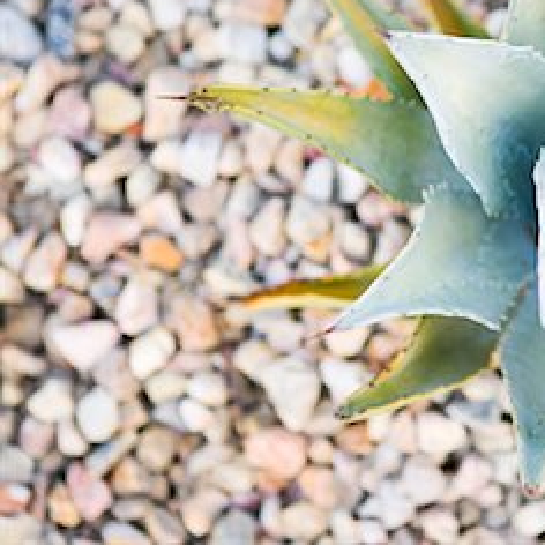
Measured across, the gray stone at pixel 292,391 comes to 0.027 m.
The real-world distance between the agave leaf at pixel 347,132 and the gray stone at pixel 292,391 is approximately 0.283 m.
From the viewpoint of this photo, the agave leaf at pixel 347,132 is 0.909 m away.
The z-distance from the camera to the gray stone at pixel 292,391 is 1.159 m.
